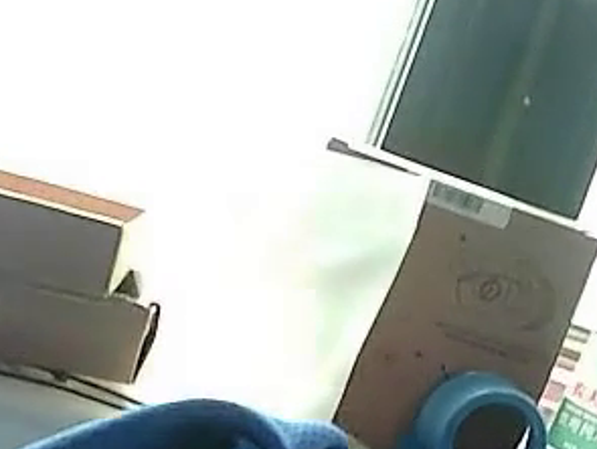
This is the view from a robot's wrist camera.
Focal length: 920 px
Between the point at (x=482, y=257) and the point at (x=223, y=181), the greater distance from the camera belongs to the point at (x=223, y=181).
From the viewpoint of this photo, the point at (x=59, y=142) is 834 millimetres away.
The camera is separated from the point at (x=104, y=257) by 578 millimetres.
